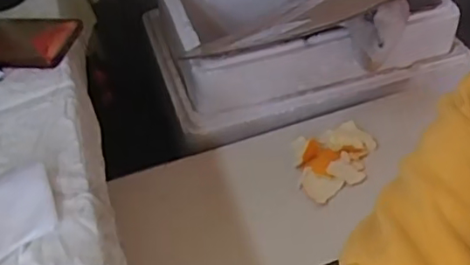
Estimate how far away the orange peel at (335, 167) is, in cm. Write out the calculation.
Endpoints: (296, 167), (376, 141)
True size ≈ 11.0 cm
Size in the image = sqrt((376 - 296)^2 + (167 - 141)^2) = 84 px
Focal length ≈ 580 px
Depth = focal length * true size / size in the image = 580 * 11.0 / 84 = 76.0 cm
